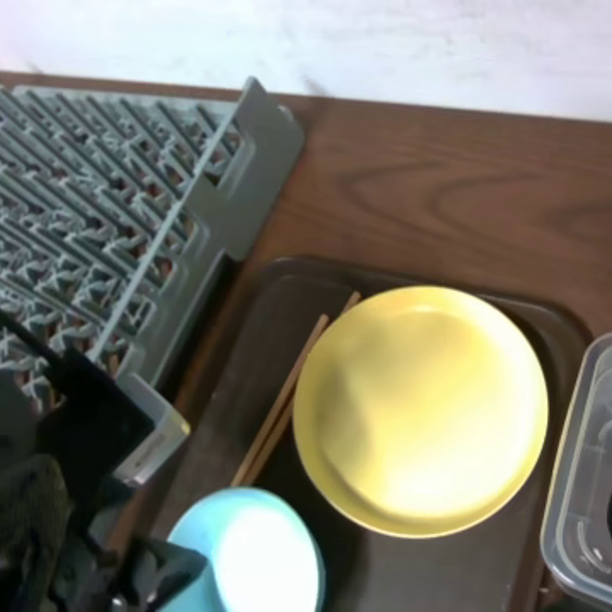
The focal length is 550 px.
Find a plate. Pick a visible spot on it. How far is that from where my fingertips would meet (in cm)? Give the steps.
Where the fingertips would meet: pixel (329, 506), depth ≈ 9.5 cm
Plate: pixel (420, 400), depth ≈ 41.6 cm
Forward = object depth - fingertip depth = 41.6 - 9.5 = 32.1 cm
Right of the fingertips ≈ 6.8 cm
Down from the fingertips ≈ 3.8 cm
Straight-line distance = √(forward² + right² + down²) = √(32.1² + 6.8² + 3.8²) = 33.0 cm
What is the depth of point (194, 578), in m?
0.318
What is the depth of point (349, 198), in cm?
53.1
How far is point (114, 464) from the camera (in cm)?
25.4
